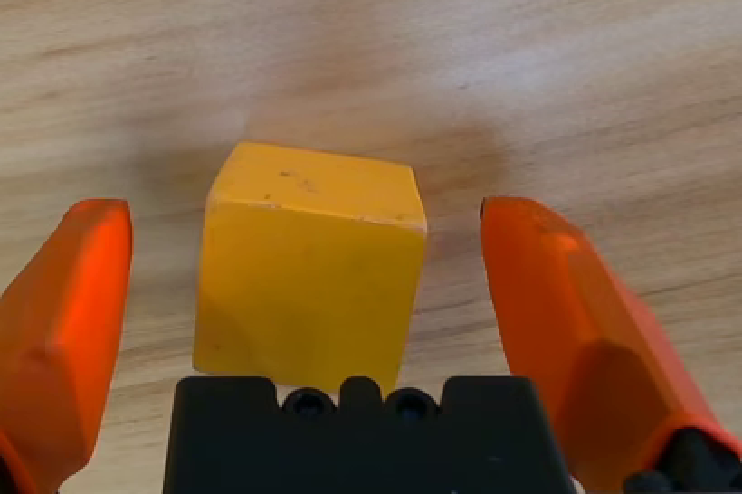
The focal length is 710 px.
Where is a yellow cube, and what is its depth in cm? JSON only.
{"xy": [312, 236], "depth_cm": 12.0}
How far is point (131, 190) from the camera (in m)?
0.17
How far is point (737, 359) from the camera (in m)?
0.17
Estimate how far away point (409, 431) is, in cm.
7.6
